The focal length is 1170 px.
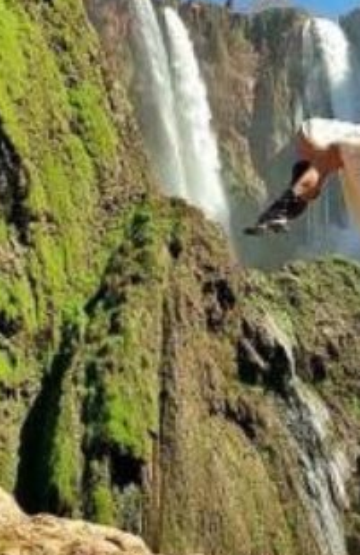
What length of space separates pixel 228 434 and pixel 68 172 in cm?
496

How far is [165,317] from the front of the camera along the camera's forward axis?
18.7m

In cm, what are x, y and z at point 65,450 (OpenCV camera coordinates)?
(-153, 231, 1616)

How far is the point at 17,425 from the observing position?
1625 centimetres

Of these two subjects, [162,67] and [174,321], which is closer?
[174,321]

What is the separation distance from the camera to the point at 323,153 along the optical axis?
5.60 meters

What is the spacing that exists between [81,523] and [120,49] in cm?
3627

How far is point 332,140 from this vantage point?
563cm

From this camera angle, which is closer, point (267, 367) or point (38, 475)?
point (38, 475)

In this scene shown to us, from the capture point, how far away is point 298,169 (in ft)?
17.9

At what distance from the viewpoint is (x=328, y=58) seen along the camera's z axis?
158 ft

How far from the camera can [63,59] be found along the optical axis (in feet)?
68.4

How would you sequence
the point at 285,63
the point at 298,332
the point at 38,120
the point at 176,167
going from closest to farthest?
1. the point at 38,120
2. the point at 298,332
3. the point at 176,167
4. the point at 285,63

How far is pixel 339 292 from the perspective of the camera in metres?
28.0

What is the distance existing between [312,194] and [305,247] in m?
38.6

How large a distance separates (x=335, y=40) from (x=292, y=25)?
2.23 m

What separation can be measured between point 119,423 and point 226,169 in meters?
28.8

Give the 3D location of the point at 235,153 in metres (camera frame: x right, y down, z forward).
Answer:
(2.20, -4.95, 46.46)

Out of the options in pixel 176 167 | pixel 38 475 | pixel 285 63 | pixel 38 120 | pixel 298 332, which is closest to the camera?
pixel 38 475

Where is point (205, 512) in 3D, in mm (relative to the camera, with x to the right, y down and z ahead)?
(364, 3300, 16837)

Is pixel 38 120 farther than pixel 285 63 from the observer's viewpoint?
No

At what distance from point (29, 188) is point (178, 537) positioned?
5.58 meters

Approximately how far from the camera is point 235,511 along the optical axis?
17.3 meters
